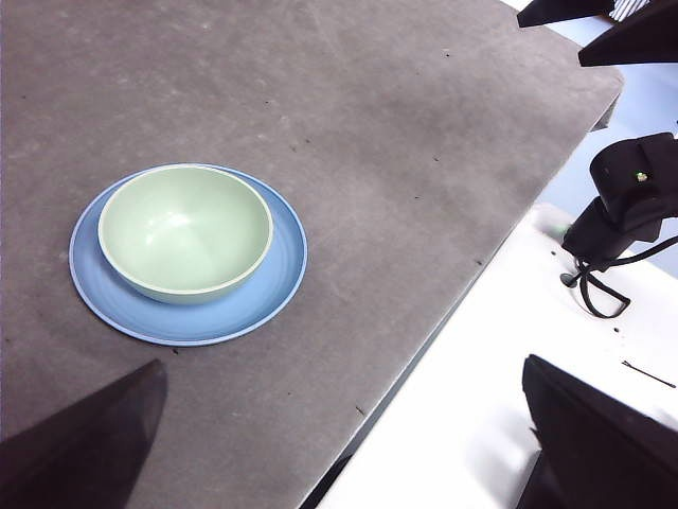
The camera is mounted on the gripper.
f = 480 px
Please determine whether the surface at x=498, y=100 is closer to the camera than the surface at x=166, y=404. no
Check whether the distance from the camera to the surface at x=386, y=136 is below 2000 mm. yes
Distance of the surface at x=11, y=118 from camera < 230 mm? no
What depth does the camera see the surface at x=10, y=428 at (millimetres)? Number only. 336
